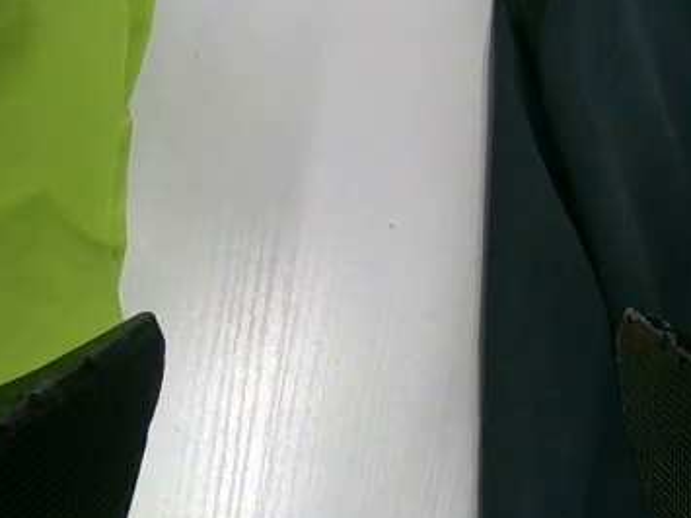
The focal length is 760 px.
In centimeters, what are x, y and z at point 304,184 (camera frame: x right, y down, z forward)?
(-1.6, -2.8, 29.0)

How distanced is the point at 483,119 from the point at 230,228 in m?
0.121

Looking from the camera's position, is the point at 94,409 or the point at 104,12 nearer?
the point at 94,409

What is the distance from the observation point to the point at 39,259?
0.223 meters

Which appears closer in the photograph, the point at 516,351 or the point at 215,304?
the point at 215,304

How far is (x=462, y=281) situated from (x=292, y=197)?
8.6 centimetres

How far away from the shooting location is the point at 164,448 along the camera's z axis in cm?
27.5

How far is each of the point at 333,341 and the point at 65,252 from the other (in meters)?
0.112

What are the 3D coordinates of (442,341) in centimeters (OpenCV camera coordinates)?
(4.1, 3.5, 32.6)

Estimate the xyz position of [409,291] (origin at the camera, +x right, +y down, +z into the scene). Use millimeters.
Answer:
(26, 13, 316)

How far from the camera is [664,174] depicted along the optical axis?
1.181 feet

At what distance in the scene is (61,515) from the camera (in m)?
0.111

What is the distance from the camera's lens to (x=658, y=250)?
1.210 feet

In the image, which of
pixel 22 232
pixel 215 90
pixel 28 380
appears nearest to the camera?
pixel 28 380

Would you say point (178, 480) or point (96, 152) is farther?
point (178, 480)

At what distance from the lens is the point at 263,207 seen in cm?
28.3

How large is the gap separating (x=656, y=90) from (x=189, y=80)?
214mm

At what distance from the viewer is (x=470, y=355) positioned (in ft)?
1.095

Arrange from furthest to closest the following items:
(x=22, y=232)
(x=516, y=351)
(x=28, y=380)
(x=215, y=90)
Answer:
(x=516, y=351) → (x=215, y=90) → (x=22, y=232) → (x=28, y=380)

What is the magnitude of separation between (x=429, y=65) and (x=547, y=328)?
12.6 centimetres

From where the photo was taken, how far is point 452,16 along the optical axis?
1.027 feet

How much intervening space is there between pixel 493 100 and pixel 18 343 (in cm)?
20.8

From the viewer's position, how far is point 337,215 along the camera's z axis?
0.297 m
